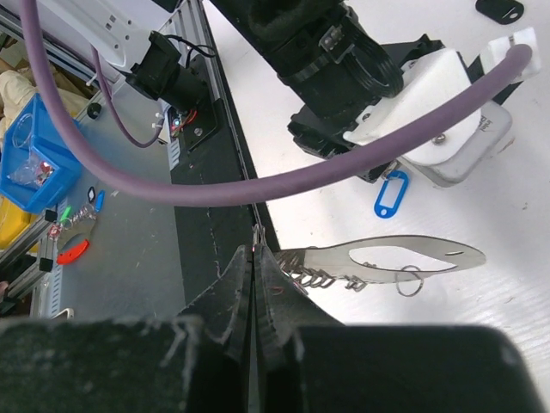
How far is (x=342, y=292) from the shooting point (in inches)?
14.09

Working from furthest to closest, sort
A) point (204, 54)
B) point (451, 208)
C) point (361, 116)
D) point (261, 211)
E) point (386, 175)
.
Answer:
point (204, 54)
point (261, 211)
point (386, 175)
point (451, 208)
point (361, 116)

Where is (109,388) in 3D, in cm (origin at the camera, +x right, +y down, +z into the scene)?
(-1.3, 1.5, 2.9)

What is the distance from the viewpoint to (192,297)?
0.475 m

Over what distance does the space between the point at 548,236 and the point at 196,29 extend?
0.666 meters

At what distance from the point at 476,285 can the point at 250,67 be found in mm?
437

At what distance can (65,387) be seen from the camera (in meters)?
0.029

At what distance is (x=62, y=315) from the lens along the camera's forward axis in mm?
646

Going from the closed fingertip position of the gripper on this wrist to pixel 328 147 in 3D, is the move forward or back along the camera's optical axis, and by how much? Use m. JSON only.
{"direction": "forward", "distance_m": 0.117}

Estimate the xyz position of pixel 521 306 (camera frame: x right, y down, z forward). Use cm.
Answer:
(17.8, 7.3, 27.6)

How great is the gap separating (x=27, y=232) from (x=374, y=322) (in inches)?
33.81

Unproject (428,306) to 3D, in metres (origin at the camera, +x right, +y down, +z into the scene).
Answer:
(0.126, 0.083, 0.311)

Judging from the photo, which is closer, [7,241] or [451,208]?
[451,208]

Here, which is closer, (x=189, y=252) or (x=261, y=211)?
(x=261, y=211)

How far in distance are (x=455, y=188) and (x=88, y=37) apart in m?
0.476

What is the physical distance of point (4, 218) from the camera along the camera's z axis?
2.333m

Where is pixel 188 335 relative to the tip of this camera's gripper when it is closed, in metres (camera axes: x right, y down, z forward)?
(0.001, -0.007, -0.116)

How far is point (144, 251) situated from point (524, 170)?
49.5 cm

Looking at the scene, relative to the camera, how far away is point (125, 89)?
824 mm

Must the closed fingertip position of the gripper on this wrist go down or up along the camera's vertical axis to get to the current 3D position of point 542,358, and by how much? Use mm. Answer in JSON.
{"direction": "down", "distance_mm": 84}

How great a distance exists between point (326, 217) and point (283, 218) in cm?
5.7

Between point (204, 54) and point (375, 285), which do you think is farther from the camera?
point (204, 54)

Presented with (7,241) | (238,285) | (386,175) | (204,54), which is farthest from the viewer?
(7,241)

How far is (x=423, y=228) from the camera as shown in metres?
0.335

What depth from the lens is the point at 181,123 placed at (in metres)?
0.619

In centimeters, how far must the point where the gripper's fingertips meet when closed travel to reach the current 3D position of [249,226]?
31.2

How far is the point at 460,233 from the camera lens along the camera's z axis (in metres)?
0.316
